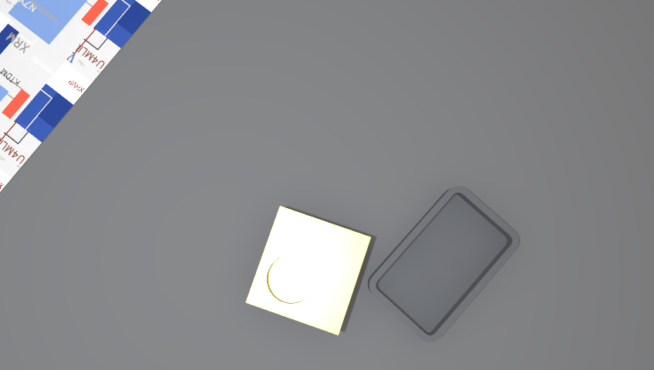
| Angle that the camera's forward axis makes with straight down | 7 deg |
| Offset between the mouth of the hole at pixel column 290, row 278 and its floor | 0.009 m |
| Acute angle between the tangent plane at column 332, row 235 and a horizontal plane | 0 deg |
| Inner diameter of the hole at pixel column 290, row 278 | 0.041 m |
